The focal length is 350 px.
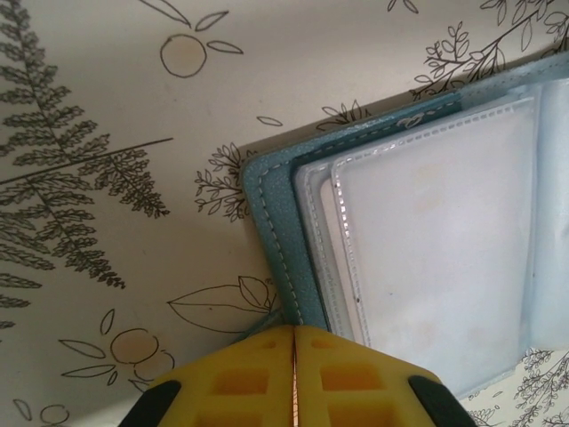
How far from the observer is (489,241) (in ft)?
0.338

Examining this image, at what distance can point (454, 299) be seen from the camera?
0.346ft

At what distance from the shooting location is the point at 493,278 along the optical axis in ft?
0.357

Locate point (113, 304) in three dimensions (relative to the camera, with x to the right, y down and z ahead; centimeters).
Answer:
(-4.0, 2.1, 7.8)

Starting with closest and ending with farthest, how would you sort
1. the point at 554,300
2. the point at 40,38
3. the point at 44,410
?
the point at 40,38, the point at 44,410, the point at 554,300

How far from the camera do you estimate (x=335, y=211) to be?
0.083 meters

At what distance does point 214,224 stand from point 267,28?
1.70 inches

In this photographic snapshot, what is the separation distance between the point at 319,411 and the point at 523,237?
0.091 meters

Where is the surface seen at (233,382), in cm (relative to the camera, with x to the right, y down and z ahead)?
(-1.1, 3.5, 7.1)

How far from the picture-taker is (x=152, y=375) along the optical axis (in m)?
0.087

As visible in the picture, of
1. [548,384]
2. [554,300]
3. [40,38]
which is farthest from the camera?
[548,384]

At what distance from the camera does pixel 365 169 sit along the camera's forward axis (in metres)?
0.082

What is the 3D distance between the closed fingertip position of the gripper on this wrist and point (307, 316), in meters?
0.008

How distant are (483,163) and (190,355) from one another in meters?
0.093

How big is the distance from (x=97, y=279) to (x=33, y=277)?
12 mm

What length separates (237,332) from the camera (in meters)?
0.091

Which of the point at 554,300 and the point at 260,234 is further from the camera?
the point at 554,300

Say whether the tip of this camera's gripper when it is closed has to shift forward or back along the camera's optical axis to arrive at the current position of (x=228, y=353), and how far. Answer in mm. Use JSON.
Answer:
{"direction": "back", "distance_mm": 20}

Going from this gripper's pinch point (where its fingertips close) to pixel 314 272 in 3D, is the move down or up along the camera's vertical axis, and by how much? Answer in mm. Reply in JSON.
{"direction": "up", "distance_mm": 19}

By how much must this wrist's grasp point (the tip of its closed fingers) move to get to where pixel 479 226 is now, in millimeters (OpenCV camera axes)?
(54, -31, 6)

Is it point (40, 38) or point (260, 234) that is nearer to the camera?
point (40, 38)

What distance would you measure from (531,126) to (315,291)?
0.076m

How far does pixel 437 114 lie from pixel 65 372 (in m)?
0.109

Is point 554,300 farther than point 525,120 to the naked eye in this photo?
Yes

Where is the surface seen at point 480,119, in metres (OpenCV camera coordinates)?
(0.050, -0.025, 0.089)

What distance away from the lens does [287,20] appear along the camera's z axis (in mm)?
71

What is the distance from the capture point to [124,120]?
2.65 inches
